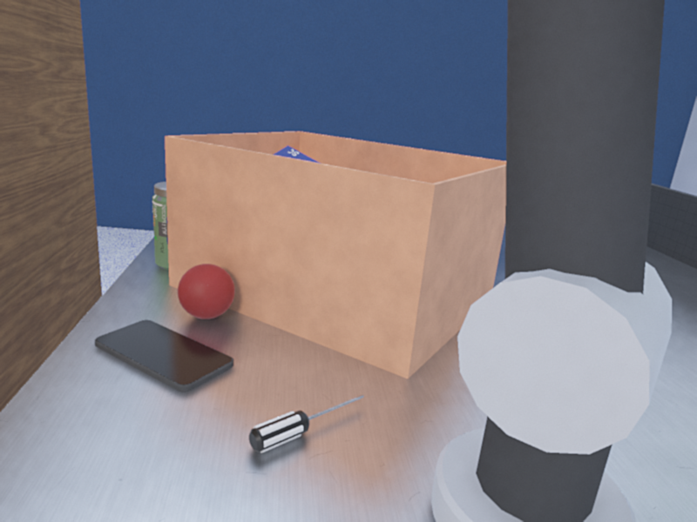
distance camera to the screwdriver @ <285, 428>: 444 mm.
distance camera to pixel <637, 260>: 294 mm.
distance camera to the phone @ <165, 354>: 561 mm.
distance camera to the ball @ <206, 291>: 631 mm.
